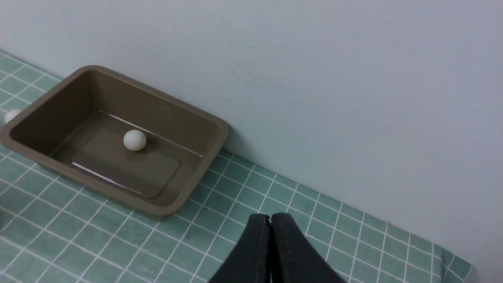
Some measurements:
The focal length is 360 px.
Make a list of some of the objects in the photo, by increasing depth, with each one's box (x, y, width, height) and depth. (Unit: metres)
1. white ball: [123, 130, 24, 21]; 0.669 m
2. brown plastic bin: [0, 66, 229, 151]; 0.689 m

